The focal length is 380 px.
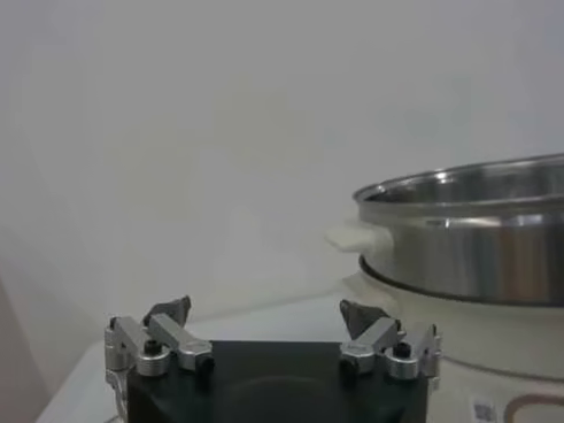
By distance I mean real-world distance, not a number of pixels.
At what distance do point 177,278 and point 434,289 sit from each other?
492mm

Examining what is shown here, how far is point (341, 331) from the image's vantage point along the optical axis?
58.1 cm

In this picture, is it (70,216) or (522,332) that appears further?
(70,216)

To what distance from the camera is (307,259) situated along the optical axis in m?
0.718

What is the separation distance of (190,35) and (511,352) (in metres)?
0.613

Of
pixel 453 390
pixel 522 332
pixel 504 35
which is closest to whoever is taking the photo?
pixel 522 332

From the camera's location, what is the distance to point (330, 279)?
73.1 cm

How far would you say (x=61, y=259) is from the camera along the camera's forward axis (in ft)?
2.121

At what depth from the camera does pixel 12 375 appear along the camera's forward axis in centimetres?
67.1

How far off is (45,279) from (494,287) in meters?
0.690

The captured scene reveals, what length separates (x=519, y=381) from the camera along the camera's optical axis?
297 millimetres

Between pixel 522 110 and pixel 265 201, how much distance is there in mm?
509

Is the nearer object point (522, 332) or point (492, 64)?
point (522, 332)

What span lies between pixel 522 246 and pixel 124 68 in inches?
23.98

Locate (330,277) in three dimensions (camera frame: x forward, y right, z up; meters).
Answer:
(0.730, 0.091, -0.126)

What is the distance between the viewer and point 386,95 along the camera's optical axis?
69.4 centimetres

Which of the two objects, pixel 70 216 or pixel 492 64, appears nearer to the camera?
pixel 70 216

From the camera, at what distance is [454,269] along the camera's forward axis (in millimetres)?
298

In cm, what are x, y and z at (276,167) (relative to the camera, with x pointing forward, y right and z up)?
(68.1, -1.2, 7.9)

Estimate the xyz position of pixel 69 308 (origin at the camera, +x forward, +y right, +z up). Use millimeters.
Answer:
(664, -392, -179)

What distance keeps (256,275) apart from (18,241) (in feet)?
1.409

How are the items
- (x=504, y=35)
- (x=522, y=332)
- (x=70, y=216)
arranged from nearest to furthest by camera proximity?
1. (x=522, y=332)
2. (x=70, y=216)
3. (x=504, y=35)

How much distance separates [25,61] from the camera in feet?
1.926
